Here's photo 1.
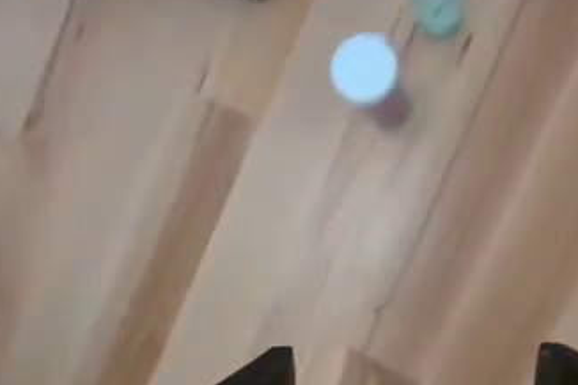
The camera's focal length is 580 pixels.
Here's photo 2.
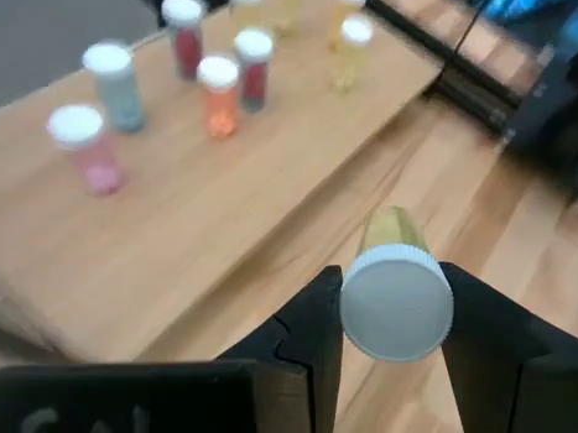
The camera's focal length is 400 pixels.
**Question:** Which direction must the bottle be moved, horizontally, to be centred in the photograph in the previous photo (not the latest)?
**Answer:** left

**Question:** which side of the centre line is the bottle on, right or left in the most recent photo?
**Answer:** left

